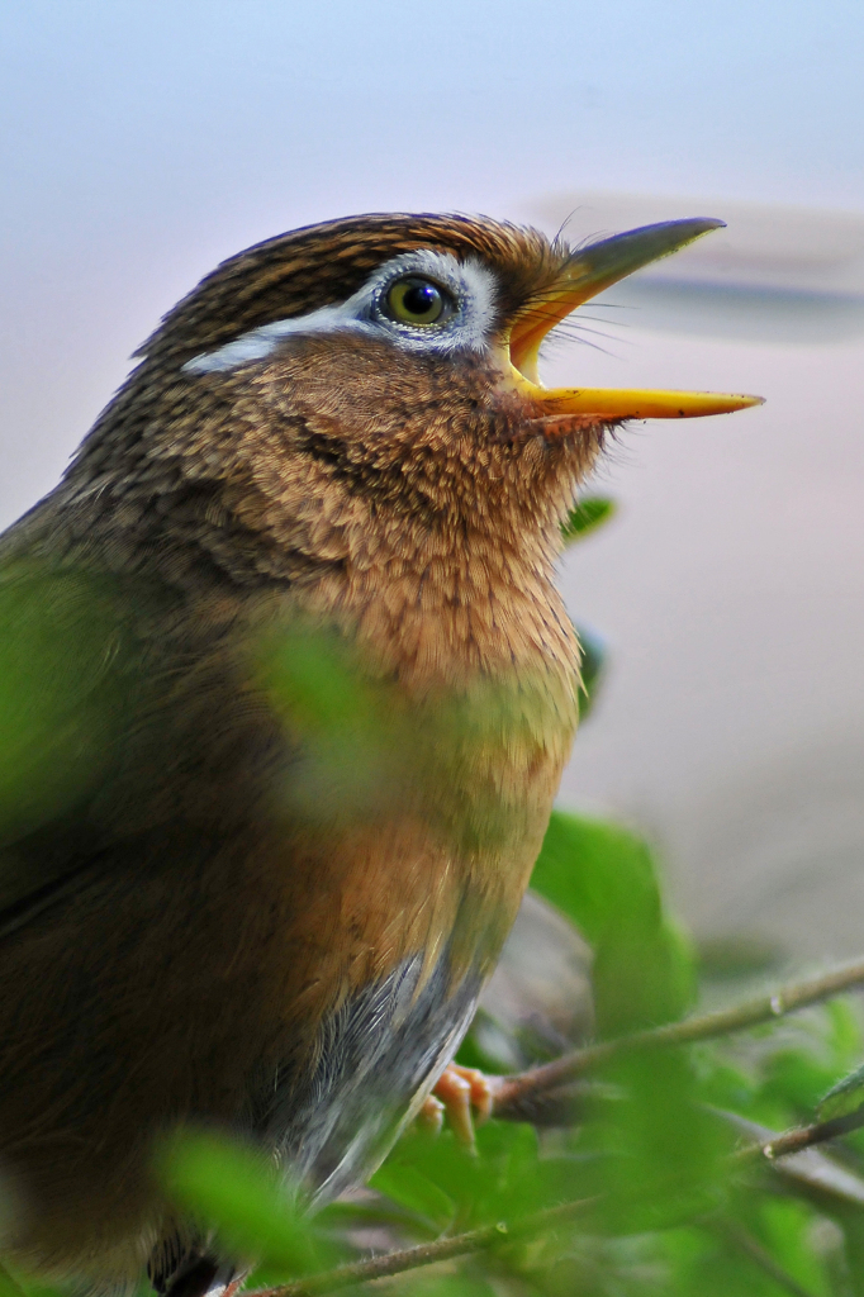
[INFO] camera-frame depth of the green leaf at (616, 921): 5.9 inches.
